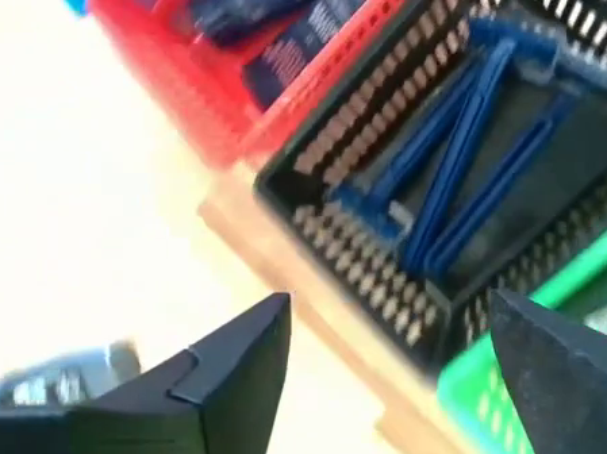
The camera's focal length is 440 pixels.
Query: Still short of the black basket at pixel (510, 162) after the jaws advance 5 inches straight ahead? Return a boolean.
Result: false
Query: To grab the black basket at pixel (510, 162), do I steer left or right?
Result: right
